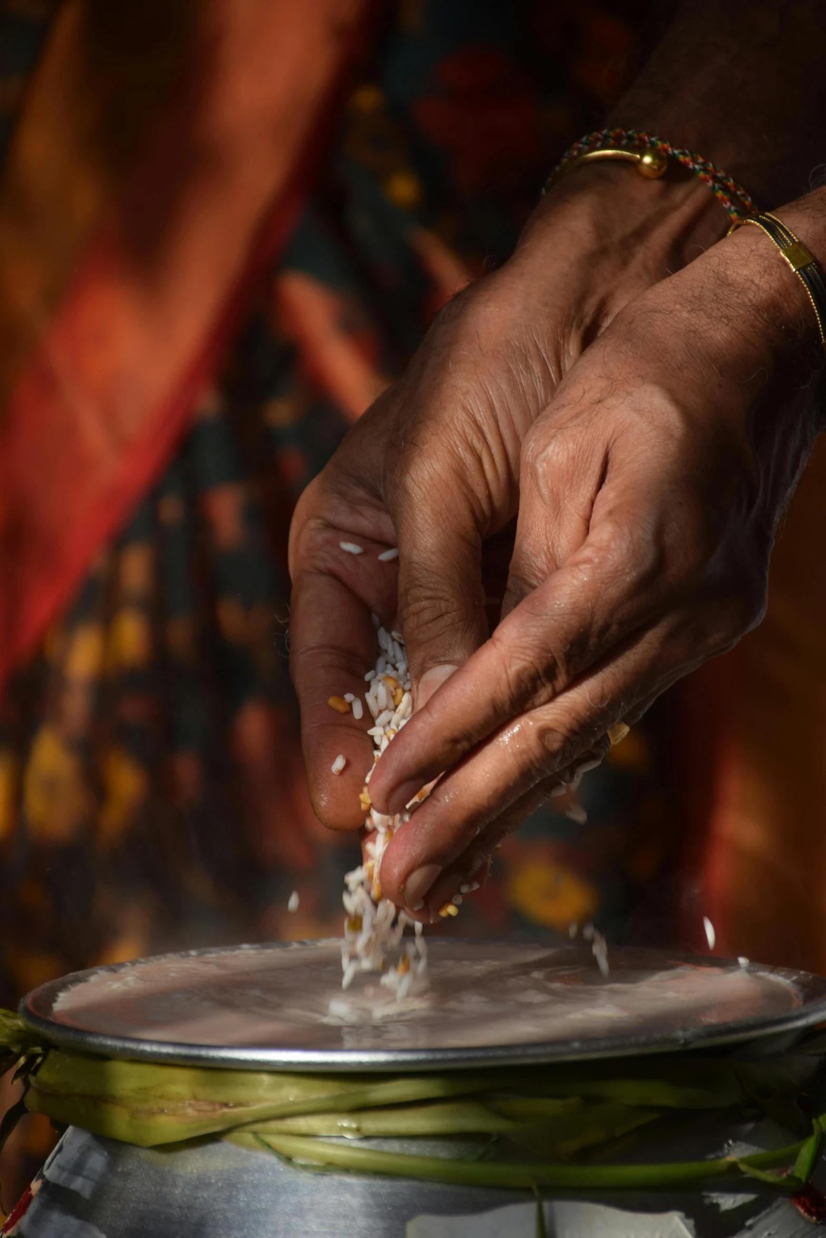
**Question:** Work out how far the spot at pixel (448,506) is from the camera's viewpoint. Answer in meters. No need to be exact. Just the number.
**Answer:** 0.42

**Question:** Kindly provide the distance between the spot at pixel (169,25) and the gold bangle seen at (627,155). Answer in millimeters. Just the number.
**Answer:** 126

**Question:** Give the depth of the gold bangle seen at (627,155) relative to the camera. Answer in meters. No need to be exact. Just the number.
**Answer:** 0.47

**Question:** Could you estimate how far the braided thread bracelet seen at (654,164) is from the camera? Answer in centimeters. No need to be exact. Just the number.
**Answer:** 47

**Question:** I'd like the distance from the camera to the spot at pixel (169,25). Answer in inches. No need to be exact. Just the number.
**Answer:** 19

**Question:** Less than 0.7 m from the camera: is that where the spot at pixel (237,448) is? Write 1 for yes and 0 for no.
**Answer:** 1

